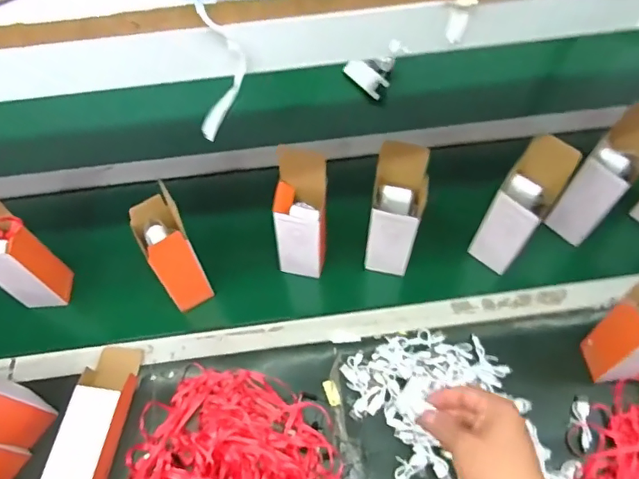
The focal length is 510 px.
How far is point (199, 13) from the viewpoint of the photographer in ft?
1.024

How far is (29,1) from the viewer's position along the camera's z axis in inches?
12.78

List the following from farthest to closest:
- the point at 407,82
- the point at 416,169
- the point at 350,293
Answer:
the point at 407,82, the point at 350,293, the point at 416,169

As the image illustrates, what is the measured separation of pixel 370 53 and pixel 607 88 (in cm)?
124.3

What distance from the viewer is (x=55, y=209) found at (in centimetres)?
88.9

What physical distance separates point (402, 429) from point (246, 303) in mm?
343

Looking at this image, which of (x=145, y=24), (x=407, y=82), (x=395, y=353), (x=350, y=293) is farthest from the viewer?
(x=407, y=82)

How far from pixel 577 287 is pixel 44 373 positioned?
83.9 centimetres

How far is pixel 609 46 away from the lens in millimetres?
1294

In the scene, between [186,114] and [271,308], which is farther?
[186,114]

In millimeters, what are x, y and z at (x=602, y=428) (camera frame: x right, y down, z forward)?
(388, 260, 697)

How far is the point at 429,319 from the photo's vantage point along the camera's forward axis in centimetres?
78.2

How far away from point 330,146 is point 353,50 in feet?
1.886

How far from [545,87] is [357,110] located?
0.681 metres

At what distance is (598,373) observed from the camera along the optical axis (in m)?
0.707

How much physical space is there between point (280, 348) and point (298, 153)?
295mm

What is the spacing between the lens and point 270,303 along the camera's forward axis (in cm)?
89.8

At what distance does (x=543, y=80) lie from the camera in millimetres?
1406

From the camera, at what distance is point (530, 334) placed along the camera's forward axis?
0.774 meters

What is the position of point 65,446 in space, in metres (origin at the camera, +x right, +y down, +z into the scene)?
(-0.334, 0.273, 0.669)

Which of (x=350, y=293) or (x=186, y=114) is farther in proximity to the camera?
(x=186, y=114)

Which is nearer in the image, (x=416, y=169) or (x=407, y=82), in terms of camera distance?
(x=416, y=169)

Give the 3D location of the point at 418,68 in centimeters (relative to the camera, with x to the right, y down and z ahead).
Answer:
(19.9, -34.4, 102.4)
